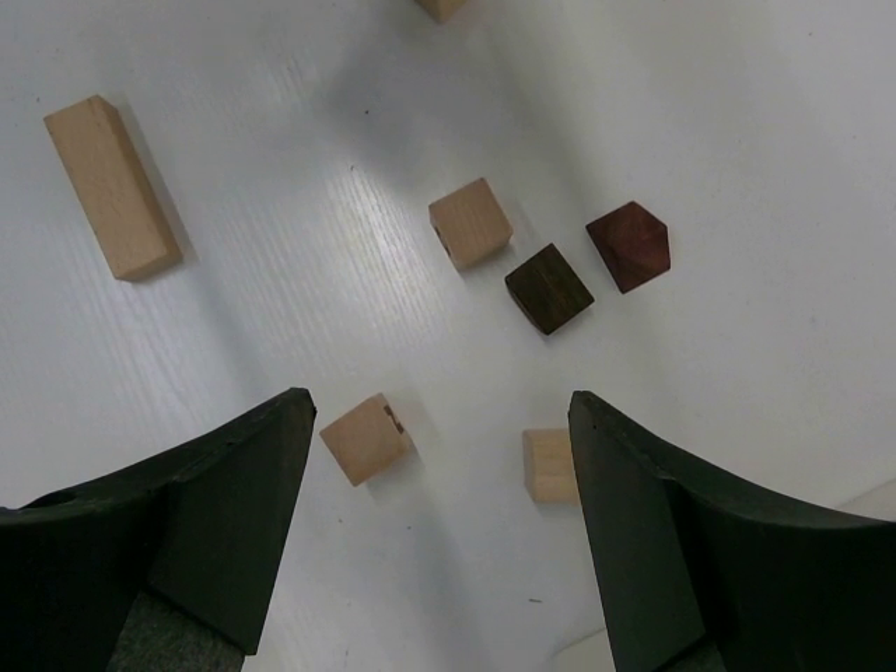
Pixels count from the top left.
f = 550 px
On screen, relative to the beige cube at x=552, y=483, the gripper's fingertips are higher.
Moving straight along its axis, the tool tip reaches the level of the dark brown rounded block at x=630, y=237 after 130 millimeters.
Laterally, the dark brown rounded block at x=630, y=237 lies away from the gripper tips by 89 millimeters to the right.
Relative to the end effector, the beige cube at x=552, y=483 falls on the right.
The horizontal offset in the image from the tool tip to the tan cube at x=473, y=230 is 11 millimeters to the right.
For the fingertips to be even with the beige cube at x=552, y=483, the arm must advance 27 millimeters.
